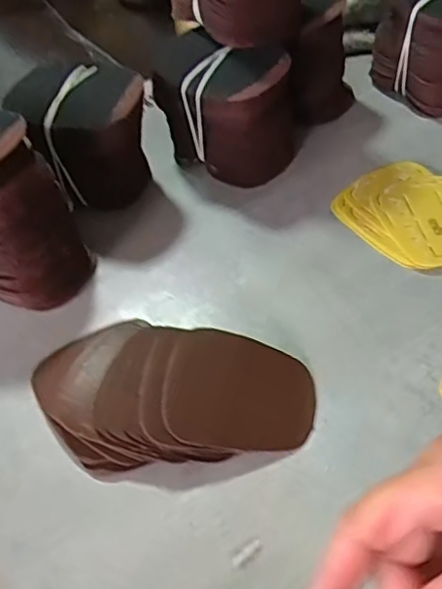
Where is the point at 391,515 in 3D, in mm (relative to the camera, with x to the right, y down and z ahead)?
(61, 79, 209)

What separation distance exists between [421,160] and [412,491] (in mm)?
328

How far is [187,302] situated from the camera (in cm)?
39.4

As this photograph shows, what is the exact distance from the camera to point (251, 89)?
39.3cm

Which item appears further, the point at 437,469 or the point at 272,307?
the point at 272,307

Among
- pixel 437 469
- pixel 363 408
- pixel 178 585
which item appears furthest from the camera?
pixel 363 408

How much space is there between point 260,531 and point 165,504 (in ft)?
0.168

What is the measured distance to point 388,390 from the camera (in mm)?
338

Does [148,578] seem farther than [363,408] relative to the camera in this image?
No

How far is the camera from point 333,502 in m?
0.302

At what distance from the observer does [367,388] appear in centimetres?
34.0

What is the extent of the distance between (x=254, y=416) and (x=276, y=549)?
0.068m

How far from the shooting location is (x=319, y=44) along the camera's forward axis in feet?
1.502

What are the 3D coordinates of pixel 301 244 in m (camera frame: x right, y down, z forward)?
(0.057, -0.035, 0.418)

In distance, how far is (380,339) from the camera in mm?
362

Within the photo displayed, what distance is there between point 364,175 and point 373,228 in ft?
0.197

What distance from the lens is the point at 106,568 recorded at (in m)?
0.296

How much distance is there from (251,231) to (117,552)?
0.228m

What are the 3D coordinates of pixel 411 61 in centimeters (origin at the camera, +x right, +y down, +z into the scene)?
(15.7, -19.2, 47.9)

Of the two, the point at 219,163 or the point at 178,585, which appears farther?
the point at 219,163

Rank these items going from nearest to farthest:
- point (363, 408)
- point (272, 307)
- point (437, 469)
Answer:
point (437, 469) < point (363, 408) < point (272, 307)

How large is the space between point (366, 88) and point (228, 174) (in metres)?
0.168

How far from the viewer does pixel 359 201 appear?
43.3cm
